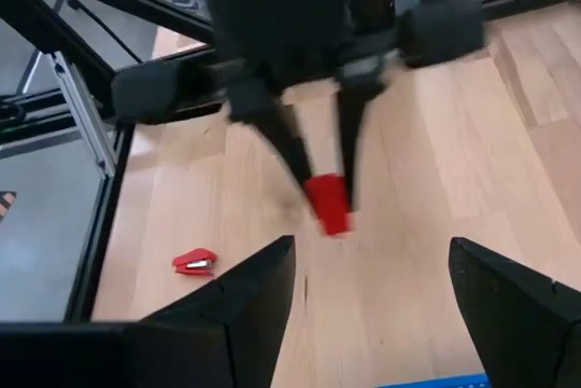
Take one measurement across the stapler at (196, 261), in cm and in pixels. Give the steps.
True span ≈ 4.0 cm
Edge pixels: (173, 260), (214, 262)
Span in the image = √((214 − 173)² + (262 − 260)²) = 41 px
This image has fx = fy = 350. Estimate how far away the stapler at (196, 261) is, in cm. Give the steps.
Depth = focal length × true span ÷ span in the image = 350 × 4.0 ÷ 41 = 34.1 cm
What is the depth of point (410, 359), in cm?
27.7
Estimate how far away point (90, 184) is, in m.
0.44
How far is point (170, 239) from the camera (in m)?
0.38
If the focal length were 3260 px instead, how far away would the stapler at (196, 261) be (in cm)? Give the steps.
Depth = focal length × true span ÷ span in the image = 3260 × 4.0 ÷ 41 = 318.0 cm
